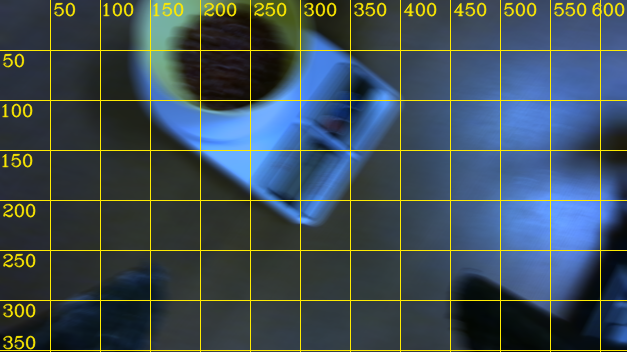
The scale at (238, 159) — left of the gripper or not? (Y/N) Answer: Y
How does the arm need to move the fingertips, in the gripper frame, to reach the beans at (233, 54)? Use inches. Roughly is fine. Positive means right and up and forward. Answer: [-3, +2, +8]
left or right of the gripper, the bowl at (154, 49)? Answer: left
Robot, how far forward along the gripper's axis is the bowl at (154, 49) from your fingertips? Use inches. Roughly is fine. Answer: 7
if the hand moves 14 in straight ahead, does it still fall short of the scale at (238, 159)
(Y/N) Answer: N
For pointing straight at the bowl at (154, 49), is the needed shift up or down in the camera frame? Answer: up
